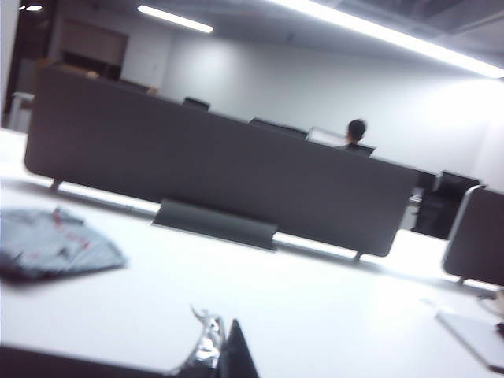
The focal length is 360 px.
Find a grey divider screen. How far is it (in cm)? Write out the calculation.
Position in the image: (212, 169)
Opposite edges: (32, 116), (402, 217)
Size in pixels = √((402 - 32)² + (217 - 116)²) = 384 px
Physical size ≈ 118.9 cm
Distance from the camera = focal length · physical size / size in pixels = 360 · 118.9 / 384 = 111.5 cm
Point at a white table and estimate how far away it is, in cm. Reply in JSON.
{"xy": [315, 308], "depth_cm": 80.5}
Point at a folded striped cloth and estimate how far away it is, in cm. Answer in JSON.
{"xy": [55, 243], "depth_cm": 69.1}
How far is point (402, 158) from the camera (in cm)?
485.6
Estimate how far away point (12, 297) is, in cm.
56.0
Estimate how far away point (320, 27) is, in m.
5.60
